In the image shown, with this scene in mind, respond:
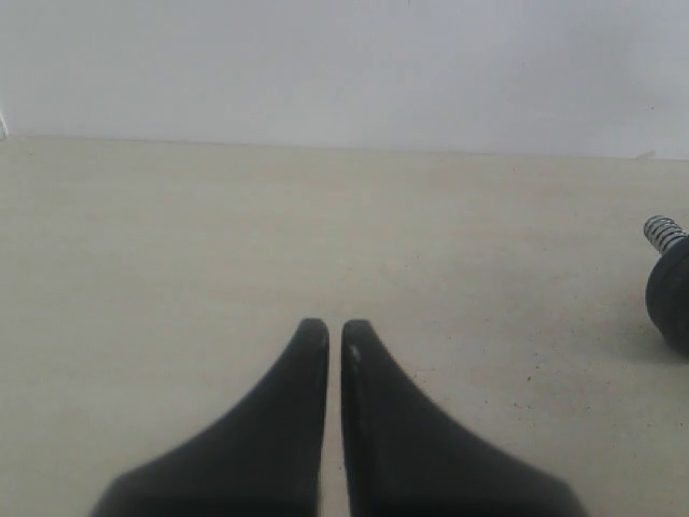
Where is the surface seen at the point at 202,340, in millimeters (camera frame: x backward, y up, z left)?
(-377, -75, 99)

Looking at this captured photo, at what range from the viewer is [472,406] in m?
0.334

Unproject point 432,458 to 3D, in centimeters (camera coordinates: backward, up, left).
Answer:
(-6.8, -2.9, -1.2)

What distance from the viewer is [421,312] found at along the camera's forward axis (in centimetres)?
40.8

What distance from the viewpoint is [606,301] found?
0.429 m

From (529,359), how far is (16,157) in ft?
1.958

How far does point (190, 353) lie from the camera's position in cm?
36.5

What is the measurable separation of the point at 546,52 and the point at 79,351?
21.81 inches

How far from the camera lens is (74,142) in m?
0.666

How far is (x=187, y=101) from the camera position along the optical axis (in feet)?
2.103

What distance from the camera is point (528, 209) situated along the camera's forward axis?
21.86 inches

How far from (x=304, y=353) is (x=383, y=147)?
0.586m

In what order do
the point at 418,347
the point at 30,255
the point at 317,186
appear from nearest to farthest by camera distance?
the point at 418,347, the point at 30,255, the point at 317,186

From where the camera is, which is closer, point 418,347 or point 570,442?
point 570,442

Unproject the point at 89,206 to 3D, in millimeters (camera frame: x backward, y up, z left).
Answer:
(-532, 28, 252)

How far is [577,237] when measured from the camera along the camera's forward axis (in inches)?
20.09

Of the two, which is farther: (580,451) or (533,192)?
(533,192)

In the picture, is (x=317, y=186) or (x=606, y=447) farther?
(x=317, y=186)

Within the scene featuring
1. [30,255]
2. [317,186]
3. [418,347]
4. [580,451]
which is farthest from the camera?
[317,186]

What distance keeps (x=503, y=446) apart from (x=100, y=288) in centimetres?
31.7

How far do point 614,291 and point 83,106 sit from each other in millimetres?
610

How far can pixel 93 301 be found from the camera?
41.1 centimetres

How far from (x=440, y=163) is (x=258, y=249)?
0.918 ft
